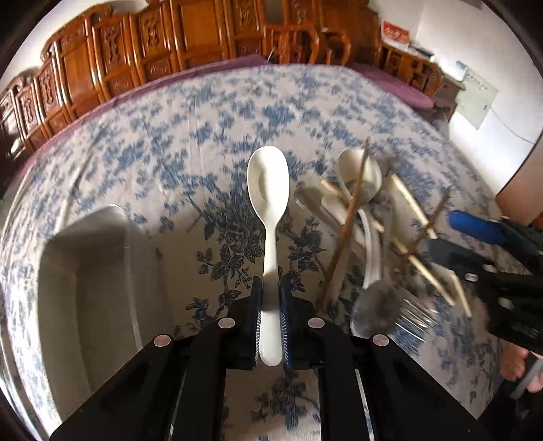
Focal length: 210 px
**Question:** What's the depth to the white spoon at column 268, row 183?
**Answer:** 7.4 inches

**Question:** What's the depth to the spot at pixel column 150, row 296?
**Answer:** 4.8 inches

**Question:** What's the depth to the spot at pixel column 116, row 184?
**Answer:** 8.4 inches

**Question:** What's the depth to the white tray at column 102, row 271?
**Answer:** 6.0 inches

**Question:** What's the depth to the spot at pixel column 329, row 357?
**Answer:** 2.3 inches

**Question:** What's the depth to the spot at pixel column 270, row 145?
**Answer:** 9.6 inches

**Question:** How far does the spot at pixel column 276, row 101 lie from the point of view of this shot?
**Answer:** 12.1 inches

